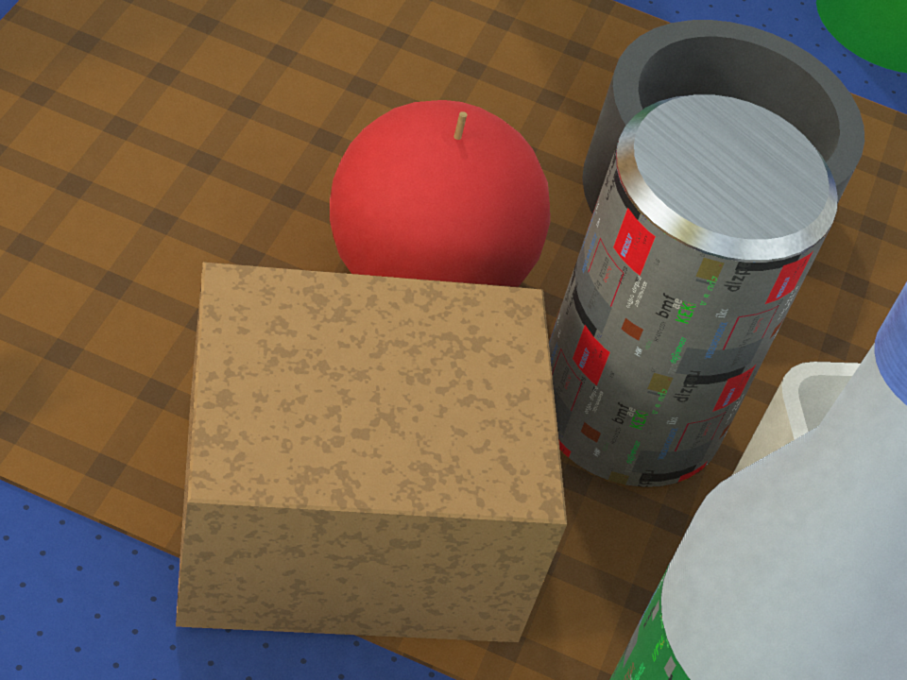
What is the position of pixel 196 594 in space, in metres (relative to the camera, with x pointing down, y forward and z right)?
(0.073, 0.488, -0.074)

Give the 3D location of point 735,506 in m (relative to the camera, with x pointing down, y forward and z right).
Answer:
(0.036, 0.372, 0.062)

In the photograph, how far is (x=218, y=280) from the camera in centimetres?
49.9

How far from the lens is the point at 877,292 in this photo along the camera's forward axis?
0.641 metres

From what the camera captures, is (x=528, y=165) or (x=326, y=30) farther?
(x=326, y=30)

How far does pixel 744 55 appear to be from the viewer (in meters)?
0.650

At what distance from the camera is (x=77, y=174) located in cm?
60.8

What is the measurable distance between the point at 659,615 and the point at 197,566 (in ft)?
0.467

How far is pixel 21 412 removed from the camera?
1.773ft

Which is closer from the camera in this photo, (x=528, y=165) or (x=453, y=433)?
(x=453, y=433)

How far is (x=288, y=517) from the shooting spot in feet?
1.504

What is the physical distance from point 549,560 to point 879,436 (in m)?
0.169

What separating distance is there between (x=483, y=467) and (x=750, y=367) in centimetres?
10.0

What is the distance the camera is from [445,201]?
54.3 centimetres

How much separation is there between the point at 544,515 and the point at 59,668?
0.485 ft

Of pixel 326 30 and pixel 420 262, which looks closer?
pixel 420 262

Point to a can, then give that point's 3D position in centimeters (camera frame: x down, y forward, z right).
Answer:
(683, 284), at (-1.6, 48.3, 6.5)

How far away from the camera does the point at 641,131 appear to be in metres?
0.492
